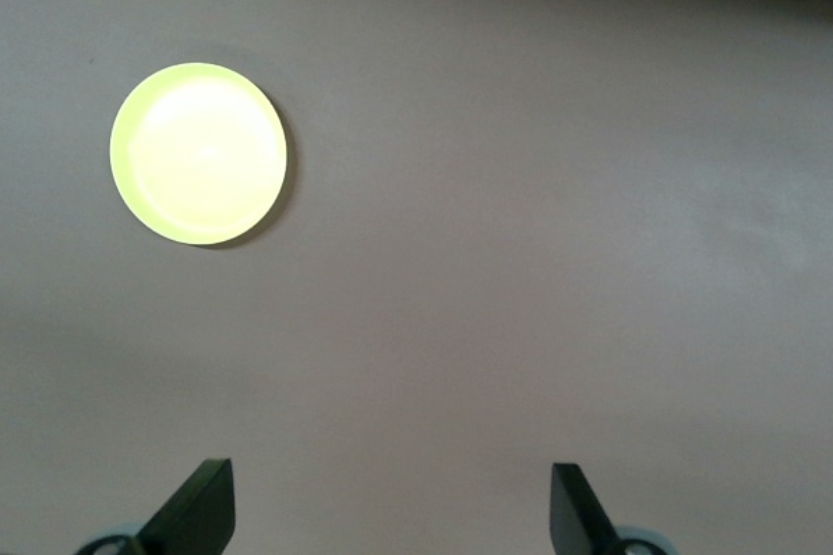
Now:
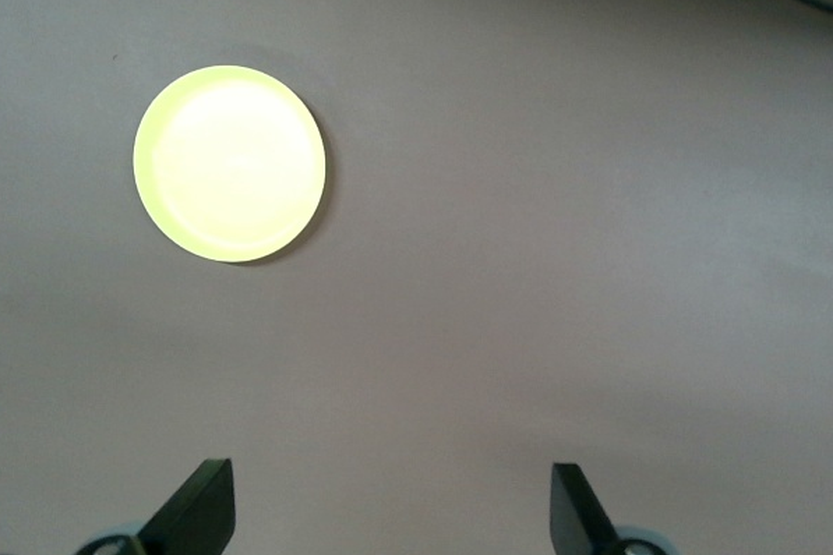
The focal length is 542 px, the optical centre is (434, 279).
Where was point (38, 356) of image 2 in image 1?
[26, 341]
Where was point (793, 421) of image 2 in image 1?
[744, 380]
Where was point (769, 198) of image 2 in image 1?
[708, 166]
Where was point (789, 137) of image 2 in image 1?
[723, 107]
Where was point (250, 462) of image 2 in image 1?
[226, 436]
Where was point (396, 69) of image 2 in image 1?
[350, 60]
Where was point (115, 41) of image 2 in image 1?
[91, 46]
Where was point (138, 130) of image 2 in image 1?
[114, 126]
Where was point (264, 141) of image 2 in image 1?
[230, 132]
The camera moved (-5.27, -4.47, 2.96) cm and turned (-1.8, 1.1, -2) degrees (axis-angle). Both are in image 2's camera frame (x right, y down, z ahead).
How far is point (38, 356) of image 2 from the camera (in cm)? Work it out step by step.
In image 1: (26, 341)
Lens distortion: small
With the camera's turn undone = (26, 341) rotated by (1.8, -1.1, 2) degrees = (9, 310)
Disparity in y = 310 - 356 = -46 px
Pixels from centre = 310 - 279 = 31 px
Depth = (focal length * move down - pixels from centre * move ahead) / disparity = (542 * (-4.47) - 31 * 2.96) / (-46) = (-2422.74 - 91.76) / (-46) = -2514.5 / (-46) = 54.7 cm
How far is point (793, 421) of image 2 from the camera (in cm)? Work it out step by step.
In image 1: (744, 380)
Lens distortion: small
With the camera's turn undone = (744, 380) rotated by (1.8, -1.1, 2) degrees = (725, 372)
Disparity in x = 725 - 793 = -68 px
Pixels from centre = 725 - 434 = 291 px
Depth = (focal length * move right - pixels from centre * move ahead) / disparity = (542 * (-5.27) - 291 * 2.96) / (-68) = (-2856.34 - 861.36) / (-68) = -3717.7 / (-68) = 54.7 cm
